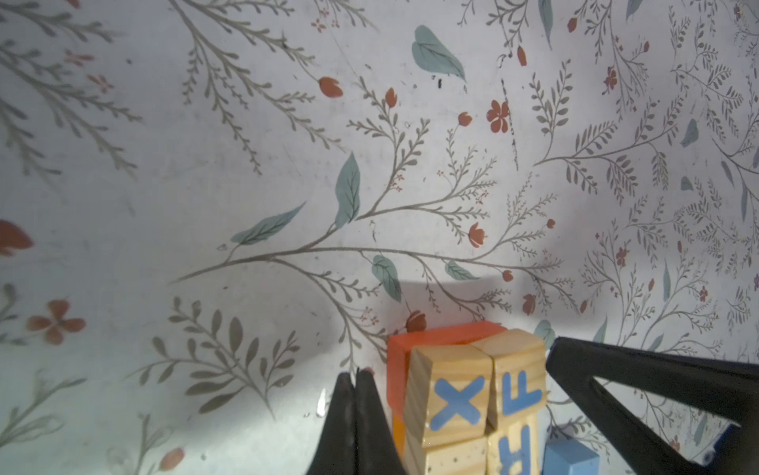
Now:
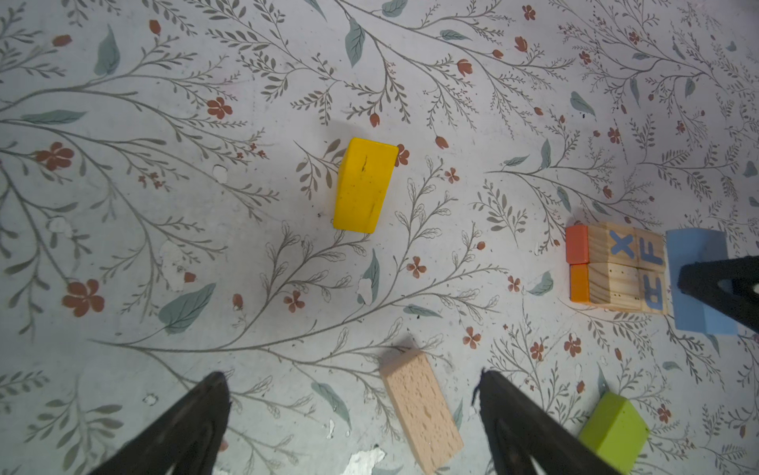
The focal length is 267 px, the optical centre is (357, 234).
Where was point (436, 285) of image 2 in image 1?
out of view
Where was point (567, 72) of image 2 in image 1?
out of view
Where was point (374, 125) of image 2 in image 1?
out of view
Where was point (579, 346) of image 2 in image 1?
out of view
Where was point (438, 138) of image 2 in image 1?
out of view
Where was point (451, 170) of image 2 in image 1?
[51, 308]
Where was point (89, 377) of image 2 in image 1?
out of view
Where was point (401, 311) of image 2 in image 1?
out of view
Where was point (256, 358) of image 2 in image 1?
out of view
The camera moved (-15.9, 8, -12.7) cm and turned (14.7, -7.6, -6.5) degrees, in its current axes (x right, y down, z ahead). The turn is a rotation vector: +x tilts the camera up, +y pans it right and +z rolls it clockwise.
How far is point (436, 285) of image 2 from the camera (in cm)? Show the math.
In image 1: out of view, so can't triangulate
Depth ≈ 19.3 cm
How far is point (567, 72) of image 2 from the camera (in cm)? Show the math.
In image 1: out of view, so can't triangulate
Depth ≈ 26.4 cm
